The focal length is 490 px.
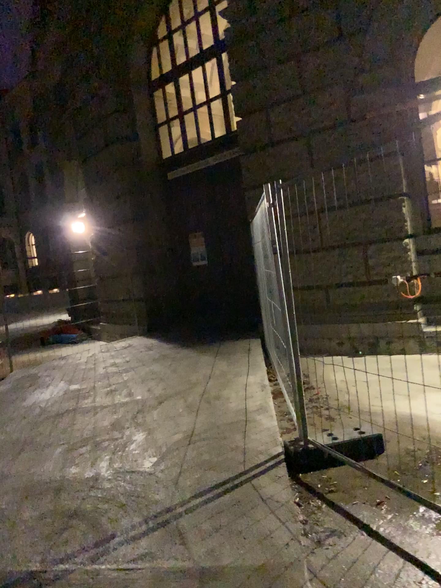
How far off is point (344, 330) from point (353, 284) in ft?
1.00

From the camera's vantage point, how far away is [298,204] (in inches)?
126

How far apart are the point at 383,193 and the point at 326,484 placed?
180 cm

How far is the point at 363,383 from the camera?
109 inches

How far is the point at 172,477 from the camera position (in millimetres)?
3207

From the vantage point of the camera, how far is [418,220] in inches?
86.7

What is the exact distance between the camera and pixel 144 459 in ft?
11.6

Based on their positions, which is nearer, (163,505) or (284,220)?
(163,505)

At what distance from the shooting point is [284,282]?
3.48 meters

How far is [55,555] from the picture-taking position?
8.25 ft

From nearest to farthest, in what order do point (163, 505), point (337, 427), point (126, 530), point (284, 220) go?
1. point (126, 530)
2. point (163, 505)
3. point (284, 220)
4. point (337, 427)

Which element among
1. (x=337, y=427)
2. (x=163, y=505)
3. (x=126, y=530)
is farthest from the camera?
(x=337, y=427)

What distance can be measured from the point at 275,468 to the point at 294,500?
0.36 meters

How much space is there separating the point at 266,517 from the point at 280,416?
136cm

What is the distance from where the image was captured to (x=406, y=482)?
2.69 metres

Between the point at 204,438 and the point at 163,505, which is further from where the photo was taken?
the point at 204,438

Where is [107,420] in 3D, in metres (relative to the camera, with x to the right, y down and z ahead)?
(-1.01, 1.20, 4.44)

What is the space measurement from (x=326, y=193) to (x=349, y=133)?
0.39 metres

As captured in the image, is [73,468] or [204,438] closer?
[73,468]

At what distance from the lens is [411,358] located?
2.38 metres

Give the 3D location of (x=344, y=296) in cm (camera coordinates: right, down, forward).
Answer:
(73, 5, 284)

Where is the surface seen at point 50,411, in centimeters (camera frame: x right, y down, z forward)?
(-171, 125, 497)

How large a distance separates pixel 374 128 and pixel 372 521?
2023mm
